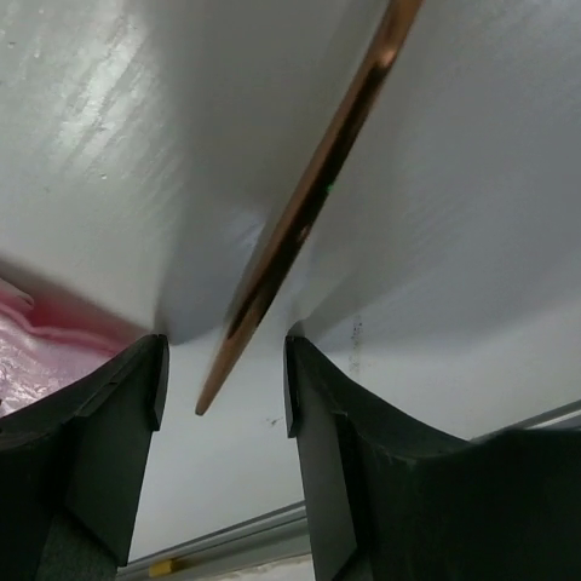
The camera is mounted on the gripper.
To center on the thin copper stick @ (312, 205), the arm must translate right.
